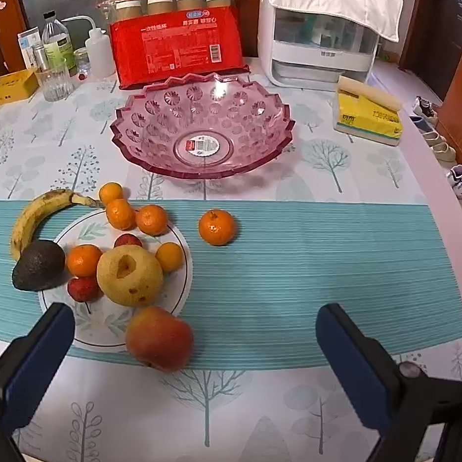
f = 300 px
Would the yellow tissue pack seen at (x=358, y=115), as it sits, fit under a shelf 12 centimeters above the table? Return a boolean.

True

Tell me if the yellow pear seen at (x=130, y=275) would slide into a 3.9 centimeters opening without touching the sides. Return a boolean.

False

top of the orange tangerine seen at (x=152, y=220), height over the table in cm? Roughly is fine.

3 centimeters

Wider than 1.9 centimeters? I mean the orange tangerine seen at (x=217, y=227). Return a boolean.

True

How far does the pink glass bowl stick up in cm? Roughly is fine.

6 centimeters

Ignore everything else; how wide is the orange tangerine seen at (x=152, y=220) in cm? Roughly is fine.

4 centimeters

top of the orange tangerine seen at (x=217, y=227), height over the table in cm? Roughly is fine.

4 centimeters

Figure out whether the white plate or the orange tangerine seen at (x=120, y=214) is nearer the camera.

The white plate

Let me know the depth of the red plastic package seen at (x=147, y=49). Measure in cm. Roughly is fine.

56 centimeters

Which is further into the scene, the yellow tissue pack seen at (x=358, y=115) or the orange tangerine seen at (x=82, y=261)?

The yellow tissue pack

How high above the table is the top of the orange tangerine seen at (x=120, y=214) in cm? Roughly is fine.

4 centimeters

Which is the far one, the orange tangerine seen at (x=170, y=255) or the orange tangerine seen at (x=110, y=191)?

The orange tangerine seen at (x=110, y=191)

